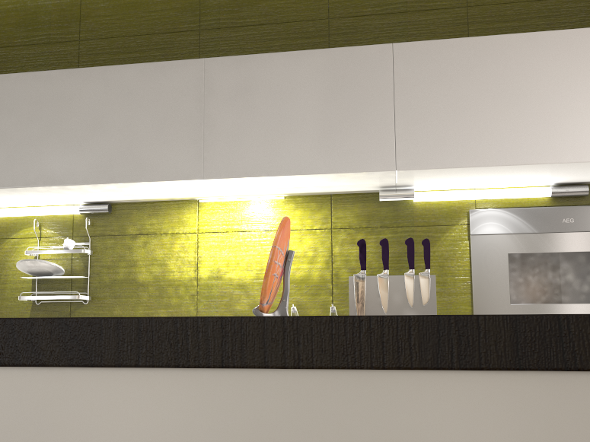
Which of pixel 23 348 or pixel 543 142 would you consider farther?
pixel 543 142

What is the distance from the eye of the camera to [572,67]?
7.13 ft

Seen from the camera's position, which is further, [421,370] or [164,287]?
[164,287]

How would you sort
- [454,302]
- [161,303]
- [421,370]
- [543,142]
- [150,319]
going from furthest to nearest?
[161,303] → [454,302] → [543,142] → [150,319] → [421,370]

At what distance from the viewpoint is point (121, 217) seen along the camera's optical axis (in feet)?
8.75

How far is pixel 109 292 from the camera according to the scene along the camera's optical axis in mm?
2623

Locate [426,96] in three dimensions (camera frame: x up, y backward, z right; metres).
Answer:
(0.40, -2.22, 0.43)

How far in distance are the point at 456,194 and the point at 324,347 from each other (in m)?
1.88

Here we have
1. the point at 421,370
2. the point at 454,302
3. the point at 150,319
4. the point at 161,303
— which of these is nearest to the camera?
the point at 421,370

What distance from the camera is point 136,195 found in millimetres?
2551

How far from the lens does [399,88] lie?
2.24m

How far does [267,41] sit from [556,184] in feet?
3.97

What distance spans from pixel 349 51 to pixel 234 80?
1.31ft

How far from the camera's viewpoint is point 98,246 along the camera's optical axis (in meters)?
2.66

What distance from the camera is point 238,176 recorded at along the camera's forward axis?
7.45 feet

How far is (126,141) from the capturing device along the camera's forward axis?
2.35 m

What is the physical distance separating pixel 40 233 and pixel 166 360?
221 centimetres

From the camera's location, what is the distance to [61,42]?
2.83 m

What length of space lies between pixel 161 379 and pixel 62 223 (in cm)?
216

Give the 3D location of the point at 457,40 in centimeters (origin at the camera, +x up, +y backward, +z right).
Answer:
(58, -224, 53)

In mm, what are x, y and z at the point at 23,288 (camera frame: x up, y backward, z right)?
(-274, -2679, -1096)

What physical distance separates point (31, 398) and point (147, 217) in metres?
1.97

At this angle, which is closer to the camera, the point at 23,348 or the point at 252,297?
the point at 23,348
